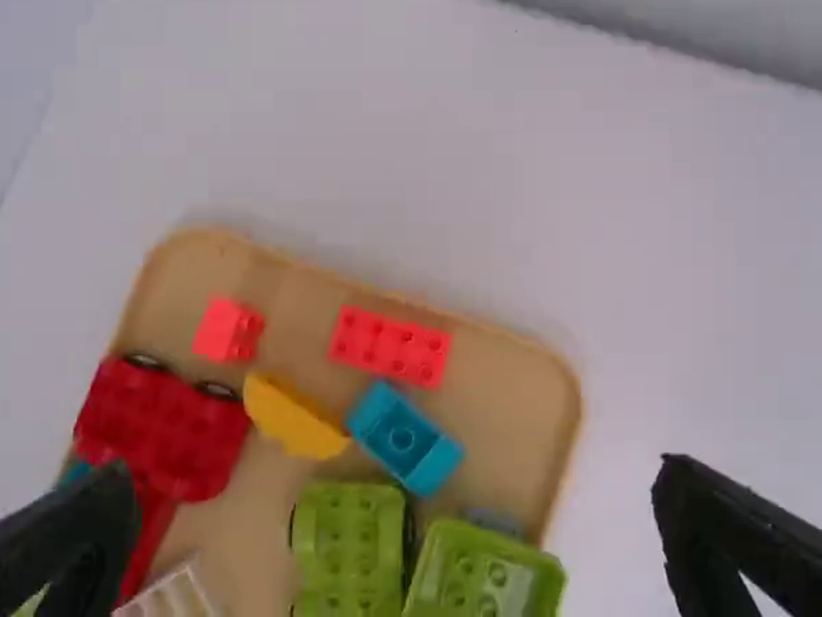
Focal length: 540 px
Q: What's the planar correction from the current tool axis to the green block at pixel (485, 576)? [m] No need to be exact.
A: Right by 0.04 m, down by 0.16 m.
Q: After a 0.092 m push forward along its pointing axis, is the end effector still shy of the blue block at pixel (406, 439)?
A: Yes.
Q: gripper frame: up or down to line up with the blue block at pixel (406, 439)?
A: Down.
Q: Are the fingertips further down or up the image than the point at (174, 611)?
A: Up.
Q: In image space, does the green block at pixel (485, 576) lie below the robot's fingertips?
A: Yes.
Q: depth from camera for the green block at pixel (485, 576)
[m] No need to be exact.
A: Roughly 0.25 m.
